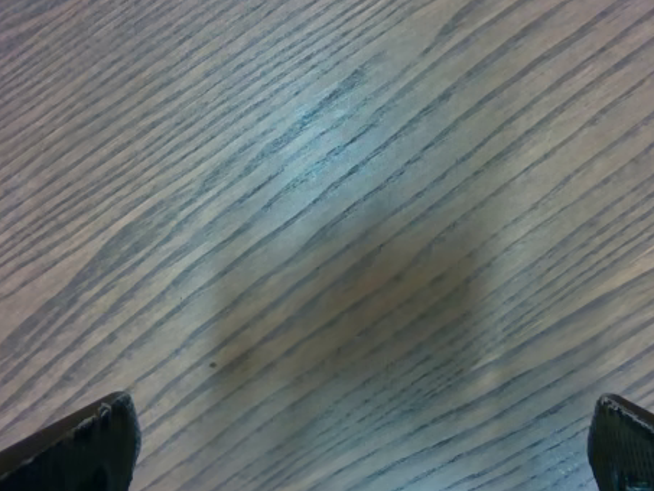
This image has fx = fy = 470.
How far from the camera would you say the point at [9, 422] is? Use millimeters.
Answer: 191 mm
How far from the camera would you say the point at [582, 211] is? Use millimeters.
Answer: 168 mm
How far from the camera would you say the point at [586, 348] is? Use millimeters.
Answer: 171 mm
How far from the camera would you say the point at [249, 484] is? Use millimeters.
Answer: 185 mm
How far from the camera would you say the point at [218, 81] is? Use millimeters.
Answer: 177 mm
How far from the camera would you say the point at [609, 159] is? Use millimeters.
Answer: 166 mm
